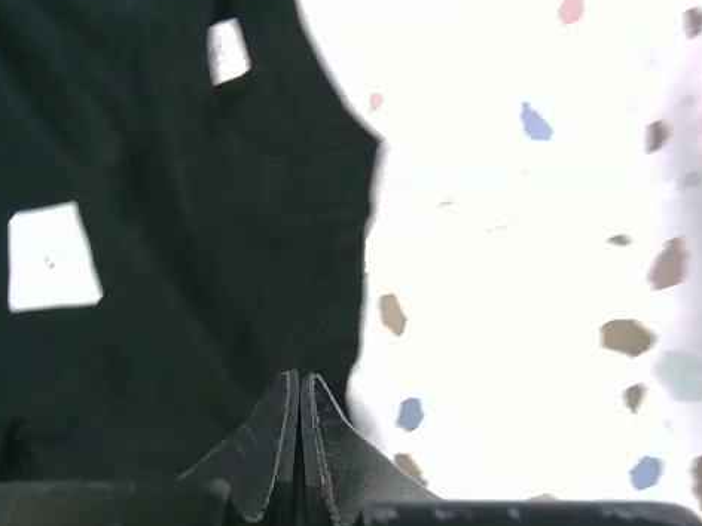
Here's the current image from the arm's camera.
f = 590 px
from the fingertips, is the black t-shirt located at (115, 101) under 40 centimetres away yes
